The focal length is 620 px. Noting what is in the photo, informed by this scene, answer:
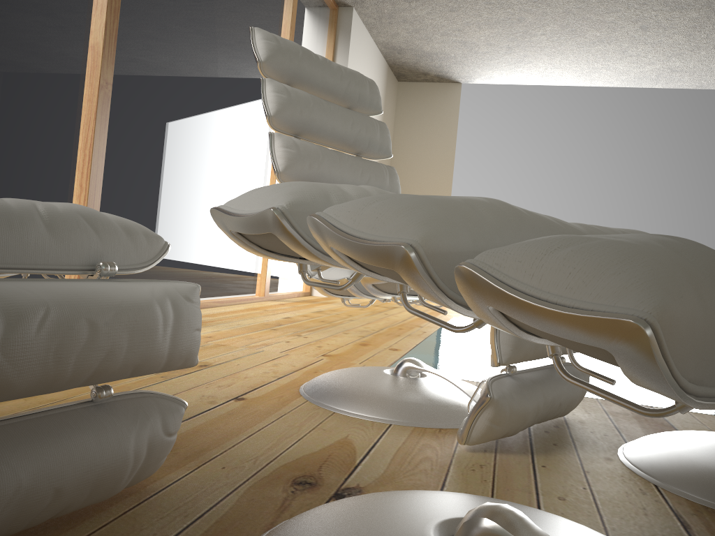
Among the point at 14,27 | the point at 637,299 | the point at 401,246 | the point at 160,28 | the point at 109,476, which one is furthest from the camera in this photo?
the point at 160,28

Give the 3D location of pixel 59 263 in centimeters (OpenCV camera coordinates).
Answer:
(-36, 2, 76)

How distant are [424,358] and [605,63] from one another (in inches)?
186

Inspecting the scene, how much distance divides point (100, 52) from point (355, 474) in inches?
80.7

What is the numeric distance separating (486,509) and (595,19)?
514cm

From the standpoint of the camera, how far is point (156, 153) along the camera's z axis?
9.37ft

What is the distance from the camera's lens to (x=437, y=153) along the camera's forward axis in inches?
280

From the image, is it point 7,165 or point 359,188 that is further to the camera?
point 7,165

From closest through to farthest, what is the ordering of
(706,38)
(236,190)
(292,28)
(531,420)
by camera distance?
(531,420), (236,190), (292,28), (706,38)

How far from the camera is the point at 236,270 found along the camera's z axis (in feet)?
12.5

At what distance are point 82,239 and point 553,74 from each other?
6.40 m

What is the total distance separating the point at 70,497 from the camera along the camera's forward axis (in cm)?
71

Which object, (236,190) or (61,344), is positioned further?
(236,190)

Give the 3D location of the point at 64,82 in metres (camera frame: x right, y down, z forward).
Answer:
(-1.07, -0.61, 2.25)

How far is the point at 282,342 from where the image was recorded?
243 centimetres

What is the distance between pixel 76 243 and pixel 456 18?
500 cm

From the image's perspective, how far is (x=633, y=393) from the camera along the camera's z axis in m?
2.05

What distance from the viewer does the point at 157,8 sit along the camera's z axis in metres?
2.77

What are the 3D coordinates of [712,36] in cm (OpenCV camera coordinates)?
(292, -175, 510)

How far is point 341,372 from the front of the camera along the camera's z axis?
5.42 ft

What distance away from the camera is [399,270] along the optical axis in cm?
43

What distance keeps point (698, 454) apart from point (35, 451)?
3.70 ft

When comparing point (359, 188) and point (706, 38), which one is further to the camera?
point (706, 38)
